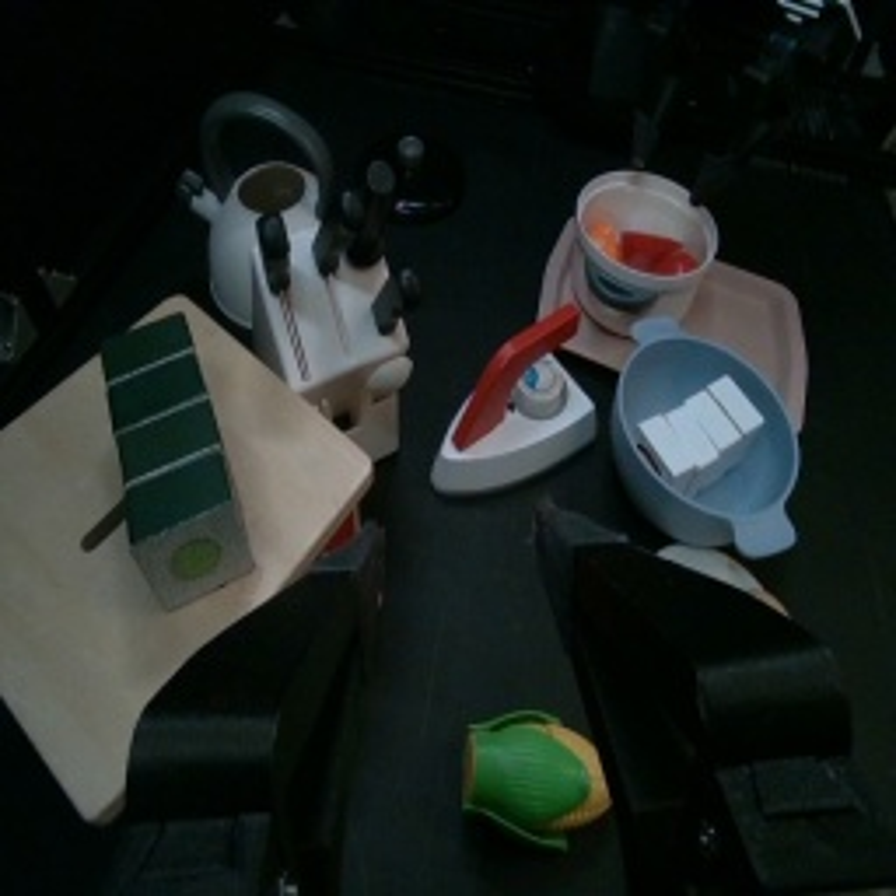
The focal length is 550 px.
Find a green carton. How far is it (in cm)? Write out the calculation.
Pixel: (169, 449)
Edge pixels: (125, 474), (223, 448)
Apparent span = √((223 − 125)² + (474 − 448)²) = 101 px
Actual span ≈ 4.5 cm
Depth = focal length × actual span ÷ apparent span = 550 × 4.5 ÷ 101 = 24.5 cm
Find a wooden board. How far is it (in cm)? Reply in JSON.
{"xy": [124, 596], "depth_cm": 26.5}
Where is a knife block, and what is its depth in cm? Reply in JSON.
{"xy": [334, 299], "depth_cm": 35.2}
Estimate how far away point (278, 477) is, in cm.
30.0
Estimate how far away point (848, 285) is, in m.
0.558
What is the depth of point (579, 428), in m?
0.425
